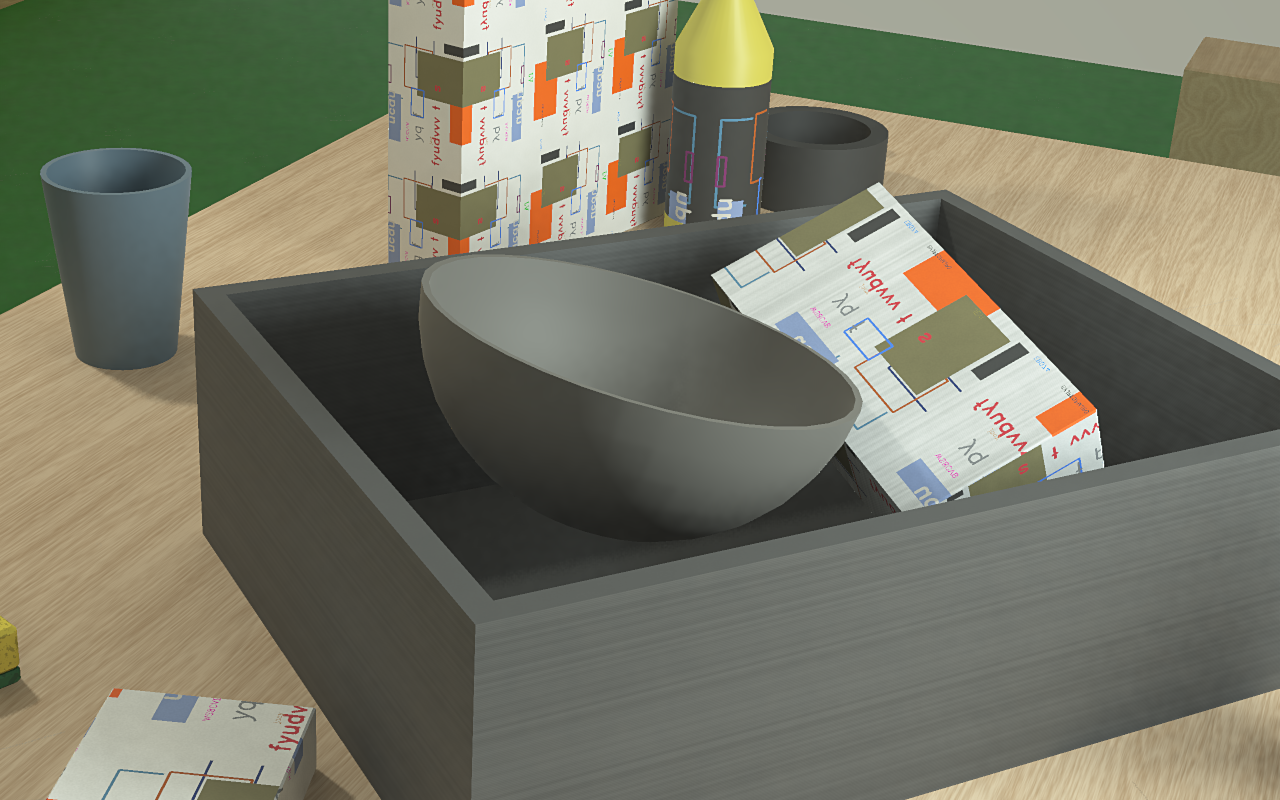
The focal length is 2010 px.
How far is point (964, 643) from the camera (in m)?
0.742
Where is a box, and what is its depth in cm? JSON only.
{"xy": [916, 359], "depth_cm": 85.1}
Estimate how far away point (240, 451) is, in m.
0.839
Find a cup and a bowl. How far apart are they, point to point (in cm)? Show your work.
Cup: at (120, 251), depth: about 103.6 cm
Bowl: at (639, 357), depth: about 88.6 cm
Gap across the image: about 27.4 cm
Depth gap = 103.6 - 88.6 = 15.0 cm
Total distance = sqrt(gap across the image^2 + depth gap^2) = sqrt(27.4^2 + 15.0^2) = 31.2 cm
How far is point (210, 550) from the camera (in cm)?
90.3
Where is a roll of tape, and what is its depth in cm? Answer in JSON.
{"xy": [820, 164], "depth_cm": 133.9}
